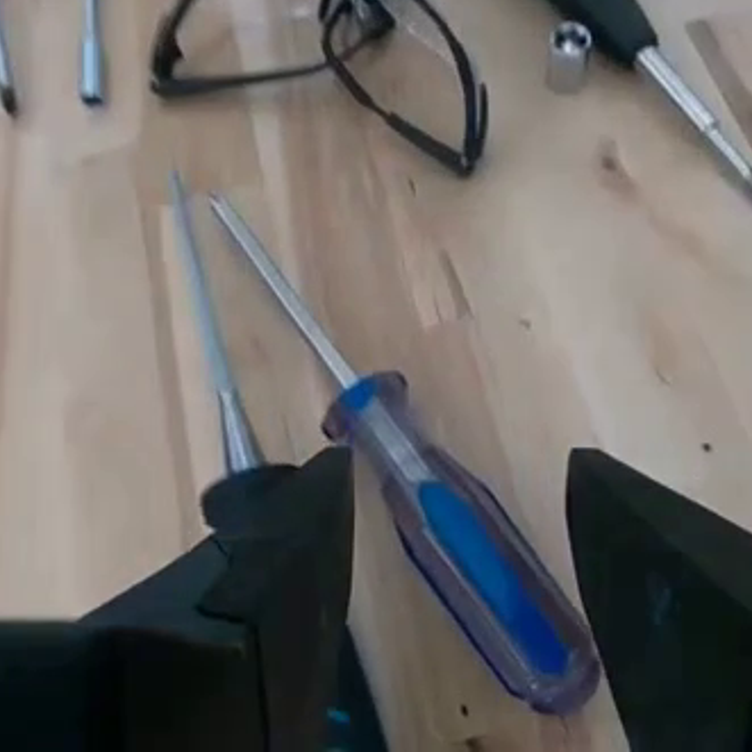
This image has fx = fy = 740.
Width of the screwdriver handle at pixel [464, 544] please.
28 millimeters.
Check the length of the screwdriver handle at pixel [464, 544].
105 millimeters.
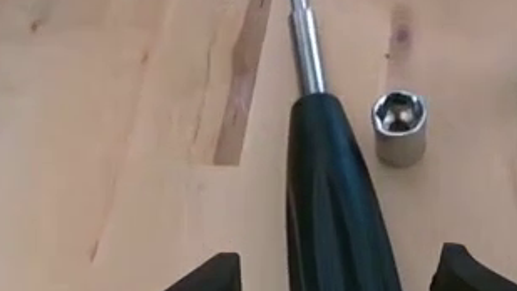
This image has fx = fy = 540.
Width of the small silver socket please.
14 millimeters.
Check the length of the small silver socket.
23 millimeters.
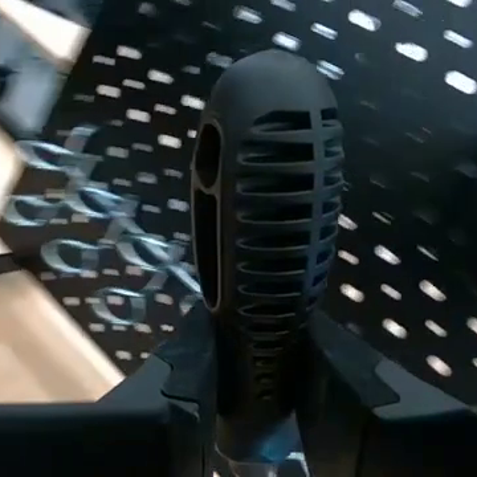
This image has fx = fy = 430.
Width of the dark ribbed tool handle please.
27 millimeters.
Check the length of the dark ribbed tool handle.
78 millimeters.
